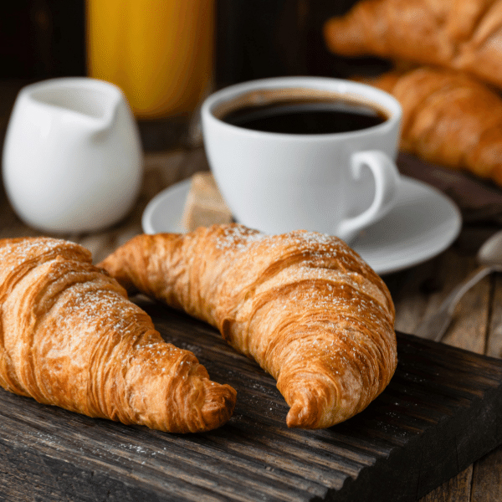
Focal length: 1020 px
Measure the width of the white coffee cup at (x=303, y=161) from the image.
A: 6 centimeters B: 4 centimeters C: 3 centimeters D: 9 centimeters
-> D
How far does the black coffee lie from the point of view of this shot?
A: 51 centimeters B: 107 centimeters
-> A
Give your best guess for how wide the cup handle at (x=381, y=190) is.
A: 2 centimeters B: 1 centimeter
-> A
longest dimension the black coffee
A: 4 centimeters B: 8 centimeters
-> B
